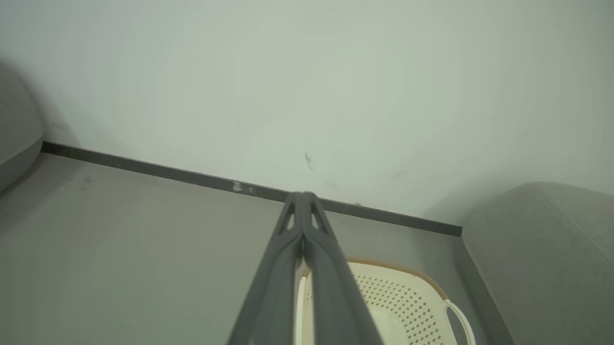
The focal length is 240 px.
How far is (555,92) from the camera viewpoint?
47.1 centimetres

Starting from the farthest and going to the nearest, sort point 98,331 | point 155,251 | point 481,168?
point 481,168, point 155,251, point 98,331

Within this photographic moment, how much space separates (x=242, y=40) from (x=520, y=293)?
750 mm

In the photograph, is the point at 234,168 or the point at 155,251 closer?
the point at 155,251

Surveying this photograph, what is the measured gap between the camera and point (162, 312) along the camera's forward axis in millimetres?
428

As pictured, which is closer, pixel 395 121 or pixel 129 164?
pixel 395 121

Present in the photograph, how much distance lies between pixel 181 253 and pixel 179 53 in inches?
17.43

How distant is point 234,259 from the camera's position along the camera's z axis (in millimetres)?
543

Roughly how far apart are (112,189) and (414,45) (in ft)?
2.624

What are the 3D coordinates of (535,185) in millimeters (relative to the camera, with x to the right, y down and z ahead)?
(514, 43, 498)

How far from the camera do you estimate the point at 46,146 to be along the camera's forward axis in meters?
0.650

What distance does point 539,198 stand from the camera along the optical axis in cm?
47.1

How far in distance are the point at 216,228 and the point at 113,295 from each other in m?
0.237

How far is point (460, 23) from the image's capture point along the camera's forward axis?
0.414 meters

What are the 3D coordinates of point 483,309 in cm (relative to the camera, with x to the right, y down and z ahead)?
(41.9, 33.8, 52.5)

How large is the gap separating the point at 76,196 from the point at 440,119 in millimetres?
914

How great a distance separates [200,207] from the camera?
0.633 meters

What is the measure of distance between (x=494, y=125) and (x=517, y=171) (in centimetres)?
18.4

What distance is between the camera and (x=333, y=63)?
0.481 m

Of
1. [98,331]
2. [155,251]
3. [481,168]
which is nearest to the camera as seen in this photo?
[98,331]

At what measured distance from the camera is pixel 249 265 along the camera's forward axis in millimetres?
540

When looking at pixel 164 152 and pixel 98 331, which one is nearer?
pixel 98 331

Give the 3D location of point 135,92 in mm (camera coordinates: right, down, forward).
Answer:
(-417, -181, 554)
